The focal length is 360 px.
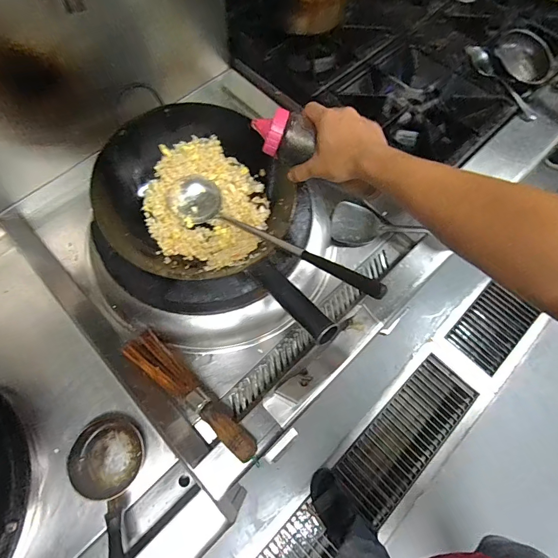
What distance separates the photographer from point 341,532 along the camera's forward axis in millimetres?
1180

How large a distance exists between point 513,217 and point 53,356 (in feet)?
2.469

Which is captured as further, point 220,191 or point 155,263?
point 220,191

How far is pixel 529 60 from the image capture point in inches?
29.92

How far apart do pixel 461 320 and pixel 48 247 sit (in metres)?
1.421

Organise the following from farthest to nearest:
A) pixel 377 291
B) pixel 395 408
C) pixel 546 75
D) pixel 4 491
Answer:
1. pixel 395 408
2. pixel 546 75
3. pixel 4 491
4. pixel 377 291

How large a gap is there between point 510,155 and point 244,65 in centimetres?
59.9

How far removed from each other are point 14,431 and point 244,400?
384mm

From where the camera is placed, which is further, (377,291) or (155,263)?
(155,263)

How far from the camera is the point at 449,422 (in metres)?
1.299

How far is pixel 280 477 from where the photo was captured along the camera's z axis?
1226mm

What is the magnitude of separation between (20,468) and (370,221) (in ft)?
2.464

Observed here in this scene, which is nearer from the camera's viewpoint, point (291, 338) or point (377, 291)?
point (377, 291)

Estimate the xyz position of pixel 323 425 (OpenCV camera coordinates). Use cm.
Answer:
(15.8, 52.4, 129.2)

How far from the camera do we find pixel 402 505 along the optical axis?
1.193 meters

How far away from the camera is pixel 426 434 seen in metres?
1.288

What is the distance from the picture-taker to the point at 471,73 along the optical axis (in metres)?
0.768

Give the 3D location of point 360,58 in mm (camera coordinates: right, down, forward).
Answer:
(172, -468, 768)

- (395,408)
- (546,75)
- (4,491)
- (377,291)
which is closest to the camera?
(377,291)

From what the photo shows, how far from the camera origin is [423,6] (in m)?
0.862

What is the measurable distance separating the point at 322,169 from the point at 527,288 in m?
0.244

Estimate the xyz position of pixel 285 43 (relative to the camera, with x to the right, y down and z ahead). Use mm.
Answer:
(14, -523, 802)

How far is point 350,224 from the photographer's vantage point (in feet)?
2.411
